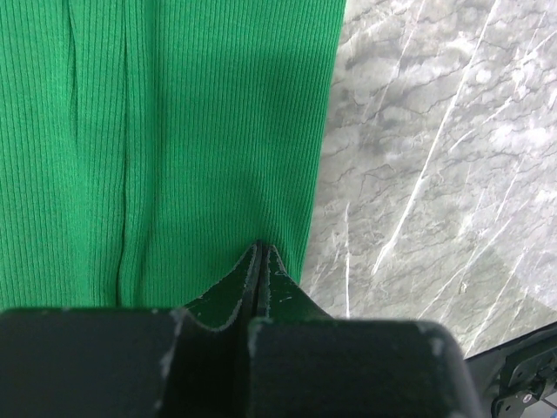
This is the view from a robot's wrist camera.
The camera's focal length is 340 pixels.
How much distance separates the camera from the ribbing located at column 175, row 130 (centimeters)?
12.6cm from the camera.

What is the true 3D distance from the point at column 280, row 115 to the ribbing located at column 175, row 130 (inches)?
That's roughly 1.6in.

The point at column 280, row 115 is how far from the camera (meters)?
Roughly 0.137m from the viewpoint.

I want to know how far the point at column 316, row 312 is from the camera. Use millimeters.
Depth: 83mm.

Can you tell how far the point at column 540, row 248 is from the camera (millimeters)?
247mm from the camera.

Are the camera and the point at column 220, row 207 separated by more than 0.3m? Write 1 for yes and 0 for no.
0

